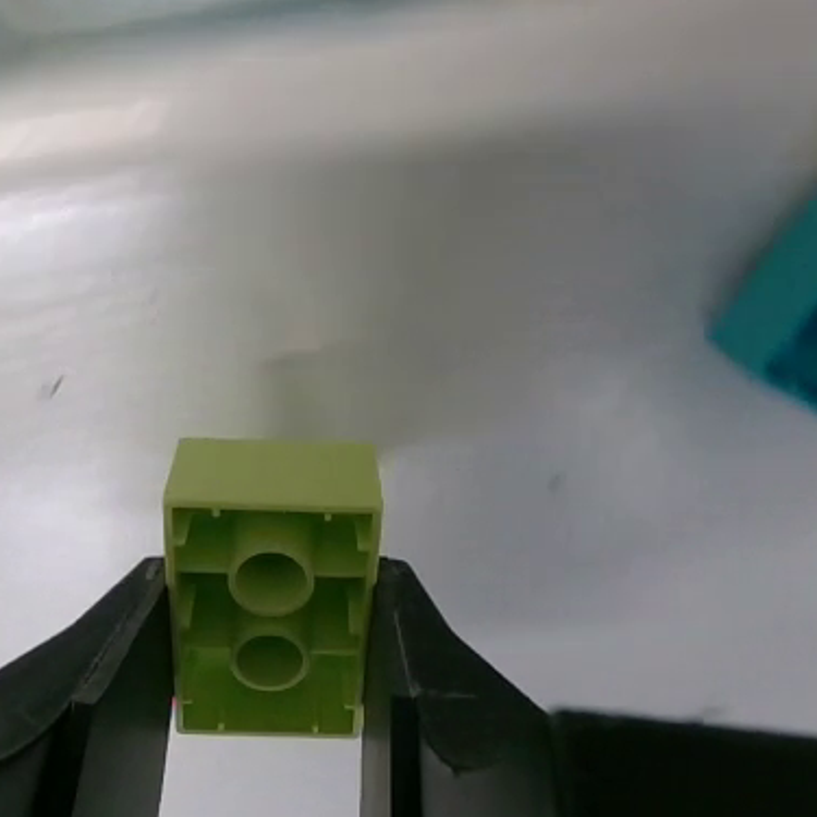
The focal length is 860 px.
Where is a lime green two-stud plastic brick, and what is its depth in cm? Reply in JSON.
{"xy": [273, 523], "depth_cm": 13.1}
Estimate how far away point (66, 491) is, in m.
0.172
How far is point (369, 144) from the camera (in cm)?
13.9
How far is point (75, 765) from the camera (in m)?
0.073
